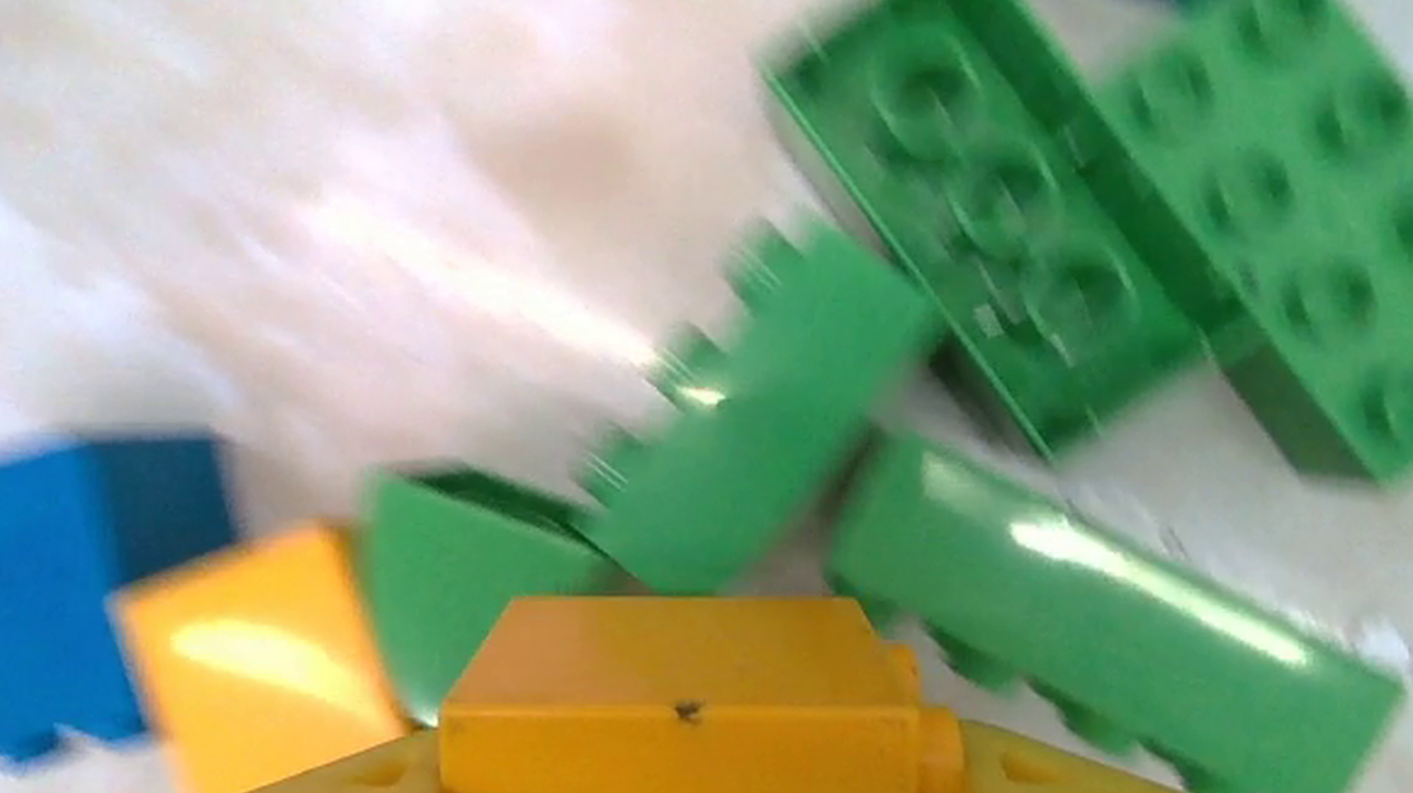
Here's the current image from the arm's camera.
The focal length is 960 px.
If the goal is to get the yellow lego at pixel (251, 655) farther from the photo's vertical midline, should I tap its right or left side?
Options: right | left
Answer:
right
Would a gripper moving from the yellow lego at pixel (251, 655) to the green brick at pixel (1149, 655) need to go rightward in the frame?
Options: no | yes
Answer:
yes
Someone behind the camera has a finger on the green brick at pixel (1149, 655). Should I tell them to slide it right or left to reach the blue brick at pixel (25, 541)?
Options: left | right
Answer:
left
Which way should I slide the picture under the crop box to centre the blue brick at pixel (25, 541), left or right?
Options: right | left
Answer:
right
